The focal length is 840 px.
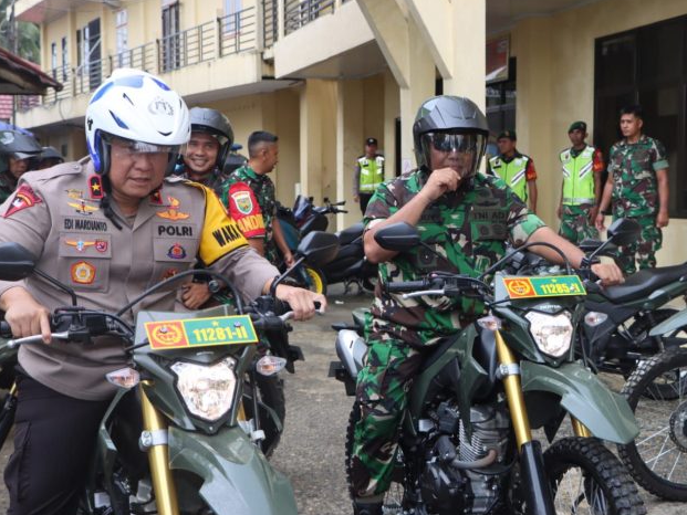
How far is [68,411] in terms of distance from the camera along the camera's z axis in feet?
8.16

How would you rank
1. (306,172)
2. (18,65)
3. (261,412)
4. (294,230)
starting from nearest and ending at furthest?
(261,412), (294,230), (18,65), (306,172)

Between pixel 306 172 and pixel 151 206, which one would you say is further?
pixel 306 172

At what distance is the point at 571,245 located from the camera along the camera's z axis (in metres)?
3.37

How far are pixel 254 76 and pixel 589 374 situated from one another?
15.2m

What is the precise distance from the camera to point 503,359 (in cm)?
283

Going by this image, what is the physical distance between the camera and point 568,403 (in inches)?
106

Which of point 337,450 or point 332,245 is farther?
point 337,450

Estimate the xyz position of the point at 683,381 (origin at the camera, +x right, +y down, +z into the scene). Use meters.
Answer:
(1.62, 0.59, 4.04)

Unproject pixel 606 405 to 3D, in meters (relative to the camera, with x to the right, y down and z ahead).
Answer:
(0.84, 0.47, 2.68)

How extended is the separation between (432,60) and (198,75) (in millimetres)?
10438

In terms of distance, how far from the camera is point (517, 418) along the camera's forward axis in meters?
2.75

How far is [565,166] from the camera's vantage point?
1004 centimetres

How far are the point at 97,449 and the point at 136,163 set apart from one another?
851 mm

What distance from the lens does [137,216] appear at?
267cm

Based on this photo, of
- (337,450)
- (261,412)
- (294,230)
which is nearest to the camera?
(261,412)

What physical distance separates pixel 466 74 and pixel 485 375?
578 cm

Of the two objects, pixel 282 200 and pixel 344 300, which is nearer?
pixel 344 300

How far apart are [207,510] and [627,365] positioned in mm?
3674

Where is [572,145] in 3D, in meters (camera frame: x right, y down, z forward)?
(2.92, -1.43, 10.75)

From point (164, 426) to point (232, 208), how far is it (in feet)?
8.85

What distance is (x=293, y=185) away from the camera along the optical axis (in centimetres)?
2022

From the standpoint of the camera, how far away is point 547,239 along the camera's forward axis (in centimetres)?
336
